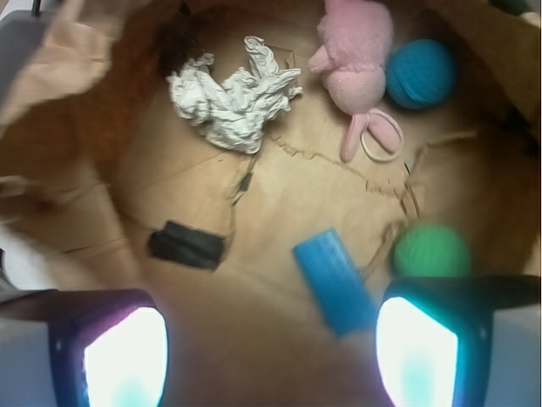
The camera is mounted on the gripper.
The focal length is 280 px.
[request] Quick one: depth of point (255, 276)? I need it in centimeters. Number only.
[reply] 20.1
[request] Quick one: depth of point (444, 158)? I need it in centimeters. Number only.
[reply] 18.8
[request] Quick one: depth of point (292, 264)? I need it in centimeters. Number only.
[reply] 19.7
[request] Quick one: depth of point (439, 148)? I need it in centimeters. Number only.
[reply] 18.8
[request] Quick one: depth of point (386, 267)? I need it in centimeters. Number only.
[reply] 19.2
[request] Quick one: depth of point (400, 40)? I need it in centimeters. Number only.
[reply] 17.8
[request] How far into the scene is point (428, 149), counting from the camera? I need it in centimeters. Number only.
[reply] 19.0
